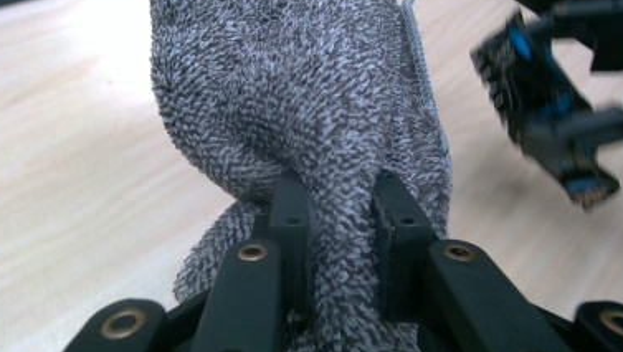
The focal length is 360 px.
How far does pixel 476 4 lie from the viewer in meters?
0.45

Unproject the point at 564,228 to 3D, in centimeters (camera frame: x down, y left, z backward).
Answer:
(4.3, -20.4, -29.4)

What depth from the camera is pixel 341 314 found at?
0.263 ft

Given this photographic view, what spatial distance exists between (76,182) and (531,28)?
0.30 meters

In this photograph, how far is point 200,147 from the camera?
0.349 feet

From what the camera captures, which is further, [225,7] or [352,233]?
[225,7]

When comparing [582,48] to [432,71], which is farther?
[582,48]

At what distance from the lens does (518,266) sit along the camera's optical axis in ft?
0.88

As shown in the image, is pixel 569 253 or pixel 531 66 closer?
pixel 531 66

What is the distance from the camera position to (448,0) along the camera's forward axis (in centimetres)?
44.1

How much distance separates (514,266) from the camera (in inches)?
10.58

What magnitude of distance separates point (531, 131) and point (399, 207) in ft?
0.44

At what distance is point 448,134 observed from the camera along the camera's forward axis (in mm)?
325

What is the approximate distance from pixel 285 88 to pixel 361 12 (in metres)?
0.04

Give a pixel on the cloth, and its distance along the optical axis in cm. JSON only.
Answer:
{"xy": [306, 83], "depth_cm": 9.7}

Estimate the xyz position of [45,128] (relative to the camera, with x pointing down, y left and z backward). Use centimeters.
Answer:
(-3.6, 19.9, -26.0)

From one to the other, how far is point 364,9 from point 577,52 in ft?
1.45

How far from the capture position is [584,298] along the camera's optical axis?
265mm
